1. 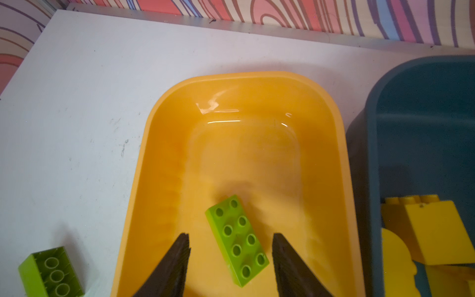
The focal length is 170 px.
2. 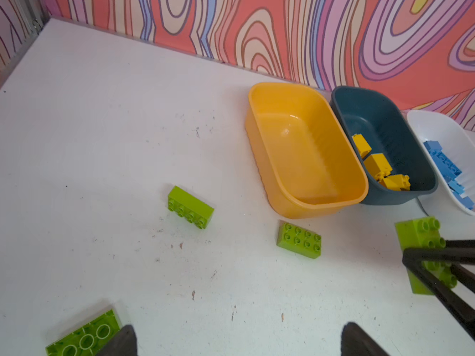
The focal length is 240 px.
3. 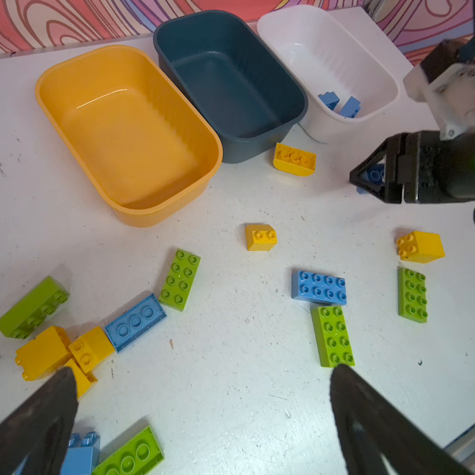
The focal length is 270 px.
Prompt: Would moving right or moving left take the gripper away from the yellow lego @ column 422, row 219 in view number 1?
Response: left

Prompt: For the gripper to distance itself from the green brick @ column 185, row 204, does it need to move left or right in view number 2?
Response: right

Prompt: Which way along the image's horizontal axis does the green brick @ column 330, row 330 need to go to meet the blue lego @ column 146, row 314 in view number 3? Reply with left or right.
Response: left

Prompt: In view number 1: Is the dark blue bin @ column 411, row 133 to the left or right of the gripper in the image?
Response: right

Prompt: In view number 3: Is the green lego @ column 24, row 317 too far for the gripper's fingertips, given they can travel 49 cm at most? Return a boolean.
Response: False

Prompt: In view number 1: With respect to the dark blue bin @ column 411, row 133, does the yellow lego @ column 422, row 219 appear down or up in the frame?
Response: down

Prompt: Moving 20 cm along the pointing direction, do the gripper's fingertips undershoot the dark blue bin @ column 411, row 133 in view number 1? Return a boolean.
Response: False

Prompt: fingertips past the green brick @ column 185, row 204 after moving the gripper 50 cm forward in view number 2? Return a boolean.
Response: True

